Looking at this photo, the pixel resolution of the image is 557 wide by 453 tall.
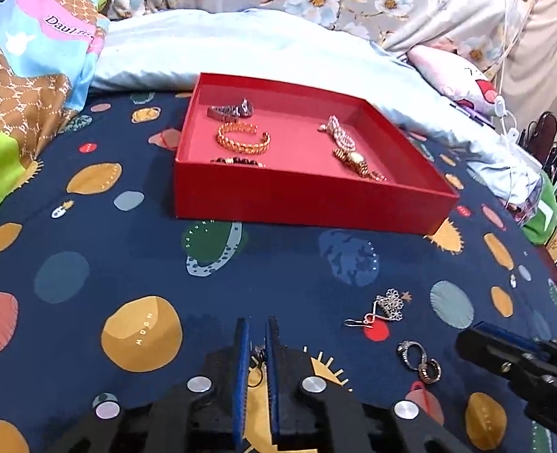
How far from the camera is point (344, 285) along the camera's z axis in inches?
8.01

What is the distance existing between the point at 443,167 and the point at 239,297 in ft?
1.352

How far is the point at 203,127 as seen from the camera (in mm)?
327

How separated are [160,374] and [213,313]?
0.048m

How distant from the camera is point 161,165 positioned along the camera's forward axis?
0.845 ft

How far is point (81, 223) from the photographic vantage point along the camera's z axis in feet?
0.614

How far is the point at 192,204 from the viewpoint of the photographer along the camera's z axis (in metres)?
0.204

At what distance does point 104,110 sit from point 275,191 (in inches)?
11.83

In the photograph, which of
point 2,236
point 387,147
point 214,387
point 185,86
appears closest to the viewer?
point 214,387

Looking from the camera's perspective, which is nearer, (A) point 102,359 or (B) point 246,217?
(A) point 102,359

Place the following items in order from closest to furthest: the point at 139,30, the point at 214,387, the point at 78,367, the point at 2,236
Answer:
the point at 214,387 < the point at 78,367 < the point at 2,236 < the point at 139,30

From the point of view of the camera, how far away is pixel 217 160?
268 mm

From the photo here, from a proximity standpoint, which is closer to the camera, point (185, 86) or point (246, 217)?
point (246, 217)

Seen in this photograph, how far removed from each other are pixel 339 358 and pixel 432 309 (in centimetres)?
9.7

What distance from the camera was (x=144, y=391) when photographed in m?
0.121

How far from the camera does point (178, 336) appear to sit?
0.149 meters

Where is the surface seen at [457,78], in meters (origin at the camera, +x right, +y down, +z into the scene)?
(0.689, -0.574, 0.889)

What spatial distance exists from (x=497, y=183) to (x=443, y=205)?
1.712 feet

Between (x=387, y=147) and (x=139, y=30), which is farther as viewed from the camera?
(x=139, y=30)

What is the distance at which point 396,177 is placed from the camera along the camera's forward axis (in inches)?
13.06

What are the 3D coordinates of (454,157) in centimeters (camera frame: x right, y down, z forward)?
(34.4, -13.8, 50.0)

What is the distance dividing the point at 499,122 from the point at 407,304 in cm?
138.9

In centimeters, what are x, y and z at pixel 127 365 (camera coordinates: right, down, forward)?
(-7.7, 7.1, 12.8)
